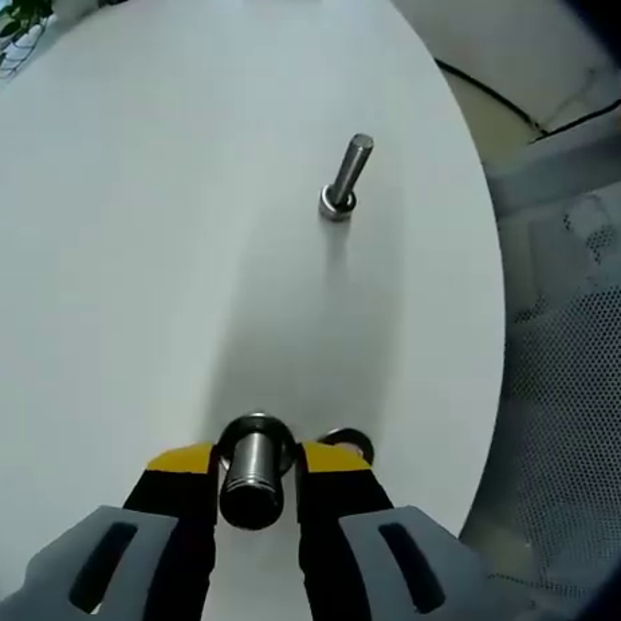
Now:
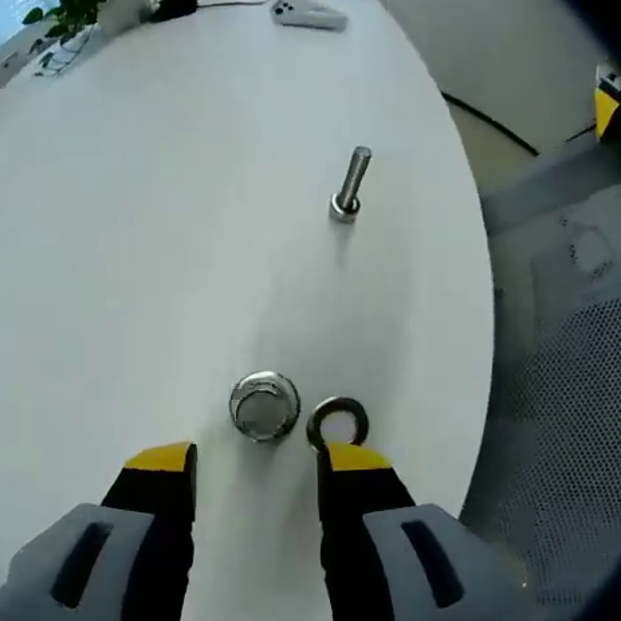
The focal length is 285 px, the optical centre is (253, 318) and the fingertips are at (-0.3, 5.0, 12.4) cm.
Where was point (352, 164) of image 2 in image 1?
[348, 155]
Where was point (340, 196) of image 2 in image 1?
[332, 190]
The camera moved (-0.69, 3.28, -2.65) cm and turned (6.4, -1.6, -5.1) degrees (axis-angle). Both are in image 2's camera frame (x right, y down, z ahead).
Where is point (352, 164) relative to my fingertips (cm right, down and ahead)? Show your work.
Match in image 1: (348, 155)
Lens distortion: too large to triangulate
Estimated depth ≈ 13.2 cm
Right of the camera ≈ 5.3 cm
Down from the camera ≈ -8.4 cm
From the fingertips = (right, down, depth) − fingertips = (5.3, -8.4, 13.2) − (-0.3, 5.0, 12.4) = (5.6, -13.4, 0.8) cm
Is that point where the fingertips would close? no
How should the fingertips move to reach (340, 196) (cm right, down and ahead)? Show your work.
Match in image 1: (332, 190)
Lens distortion: too large to triangulate
Estimated depth ≈ 16.4 cm
Right of the camera ≈ 5.5 cm
Down from the camera ≈ -7.8 cm
From the fingertips = (right, down, depth) − fingertips = (5.5, -7.8, 16.4) − (-0.3, 5.0, 12.4) = (5.8, -12.8, 4.0) cm
Is that point where the fingertips would close? no
